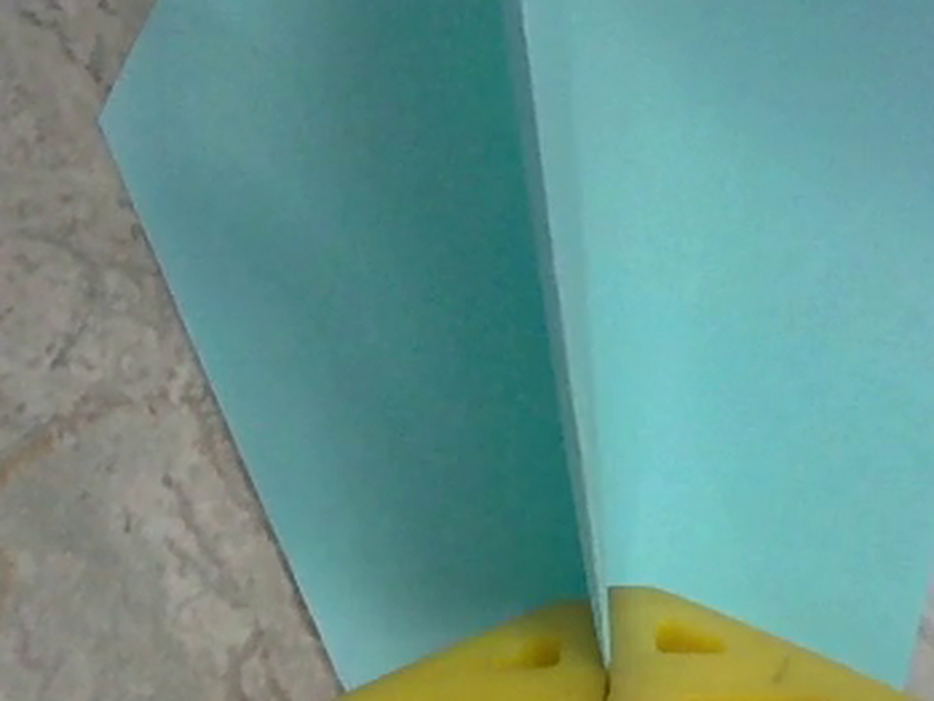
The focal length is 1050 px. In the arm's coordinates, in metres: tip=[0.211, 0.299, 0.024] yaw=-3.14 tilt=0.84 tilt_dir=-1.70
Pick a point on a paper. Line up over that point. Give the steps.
Paper: at (571, 84)
Spot straight below the gripper: (594, 650)
Offset right in the picture: about -0.003 m
Offset up in the picture: about 0.061 m
Picture right, in the arm's axes = (cos(yaw), sin(yaw)) = (cos(-3.14), sin(-3.14)) = (-1.000, -0.002)
Picture up, in the arm's axes = (-sin(yaw), cos(yaw)) = (0.002, -1.000)
Move = offset right * picture right + offset up * picture up = -0.003 * (-1.000, -0.002) + 0.061 * (0.002, -1.000) = (0.003, -0.061) m
Target = tip + move = (0.211, 0.299) + (0.003, -0.061) = (0.214, 0.238) m
Distance to move = sqrt(0.003^2 + (-0.061)^2) = 0.061 m
Lined up before the move (within 0.02 m)? 0.061 >= 0.02, so no
